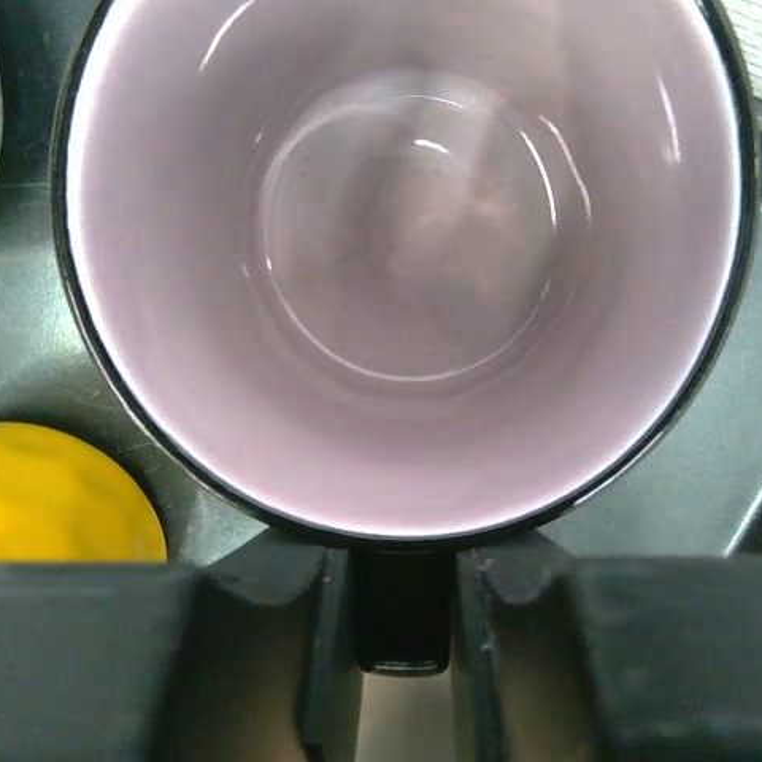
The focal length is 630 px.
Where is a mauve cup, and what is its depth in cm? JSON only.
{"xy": [404, 257], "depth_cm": 14.1}
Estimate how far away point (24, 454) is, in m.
0.163
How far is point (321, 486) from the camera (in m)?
0.096
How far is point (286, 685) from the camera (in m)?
0.063
